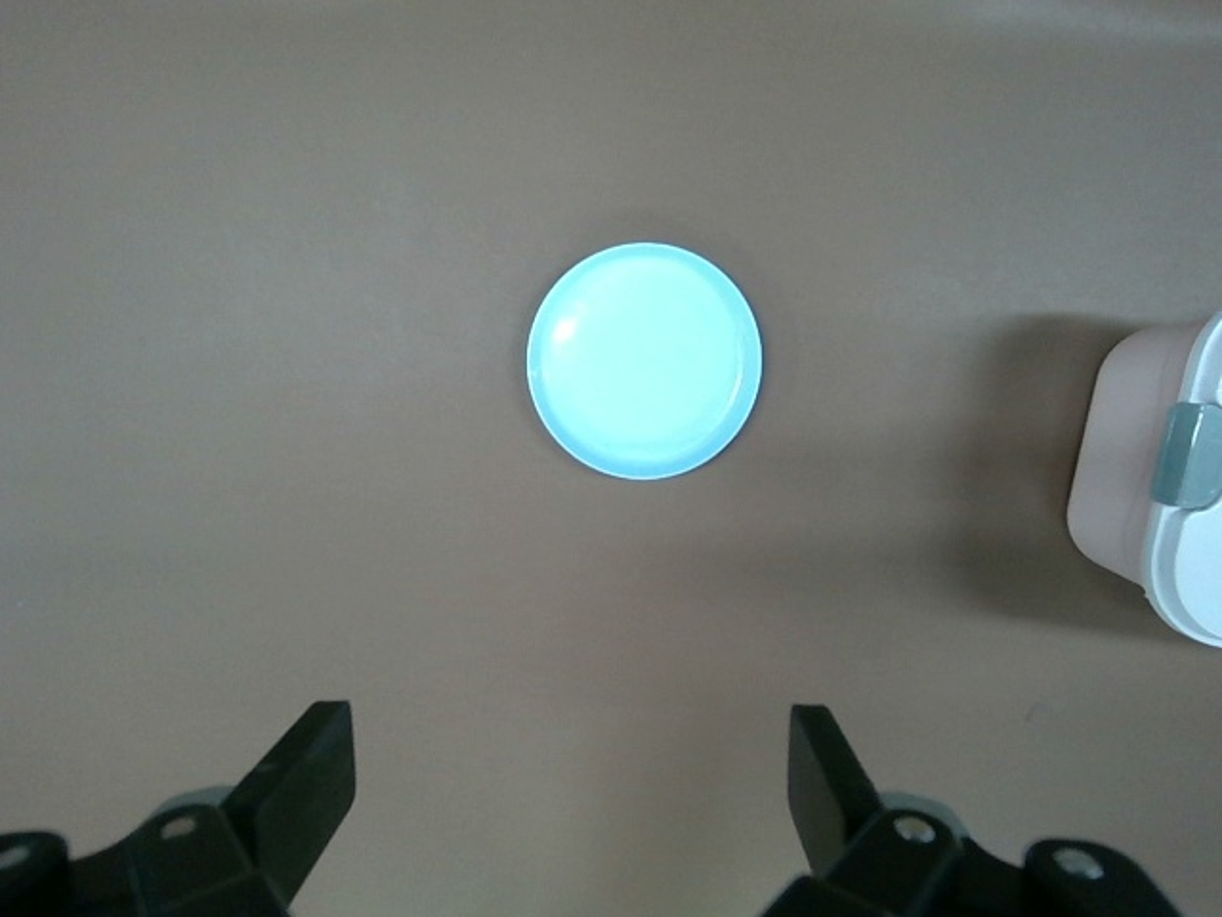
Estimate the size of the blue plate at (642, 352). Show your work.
Real span ≈ 18.5 cm
Edge pixels: (644, 243), (644, 478)
Span in the image = 478 − 243 = 235 px
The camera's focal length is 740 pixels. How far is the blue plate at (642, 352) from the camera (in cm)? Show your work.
Depth = focal length × real span ÷ span in the image = 740 × 18.5 ÷ 235 = 58.3 cm
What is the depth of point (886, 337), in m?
0.60
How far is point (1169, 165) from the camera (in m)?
0.58
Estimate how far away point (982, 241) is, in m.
0.59
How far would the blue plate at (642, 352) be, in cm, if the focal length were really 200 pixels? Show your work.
Depth = focal length × real span ÷ span in the image = 200 × 18.5 ÷ 235 = 15.7 cm
